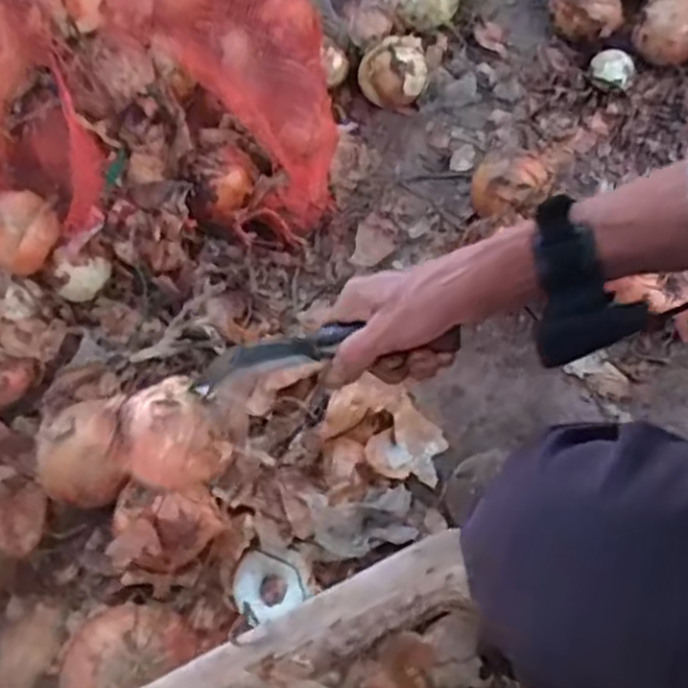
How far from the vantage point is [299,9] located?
32.89 inches

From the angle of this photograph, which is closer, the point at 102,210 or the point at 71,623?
the point at 71,623

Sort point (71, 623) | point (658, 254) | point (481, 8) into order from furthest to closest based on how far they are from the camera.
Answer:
point (481, 8), point (71, 623), point (658, 254)

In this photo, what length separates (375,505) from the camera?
0.734m

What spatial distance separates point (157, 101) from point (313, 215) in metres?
0.201

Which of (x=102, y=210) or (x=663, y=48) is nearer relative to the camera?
(x=102, y=210)

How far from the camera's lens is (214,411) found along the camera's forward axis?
0.539m

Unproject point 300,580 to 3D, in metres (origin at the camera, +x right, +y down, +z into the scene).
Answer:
(-0.037, 0.214, 0.724)

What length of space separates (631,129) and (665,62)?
114 millimetres

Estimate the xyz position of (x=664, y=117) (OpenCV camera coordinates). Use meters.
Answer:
(0.411, -0.290, 0.912)

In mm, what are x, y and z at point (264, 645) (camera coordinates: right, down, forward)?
(-44, 172, 460)

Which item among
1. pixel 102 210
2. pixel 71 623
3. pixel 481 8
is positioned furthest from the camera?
pixel 481 8

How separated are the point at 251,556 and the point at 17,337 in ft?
1.093

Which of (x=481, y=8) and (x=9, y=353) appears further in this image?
(x=481, y=8)

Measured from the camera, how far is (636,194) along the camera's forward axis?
16.23 inches

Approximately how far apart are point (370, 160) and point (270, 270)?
199mm

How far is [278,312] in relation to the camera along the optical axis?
2.776ft

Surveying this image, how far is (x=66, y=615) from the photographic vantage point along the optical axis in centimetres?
73.1

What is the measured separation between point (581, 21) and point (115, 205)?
25.01 inches

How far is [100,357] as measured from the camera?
0.823m

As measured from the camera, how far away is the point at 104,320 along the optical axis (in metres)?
0.860

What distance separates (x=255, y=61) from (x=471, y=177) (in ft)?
0.935

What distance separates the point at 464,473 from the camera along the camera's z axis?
72.9 cm
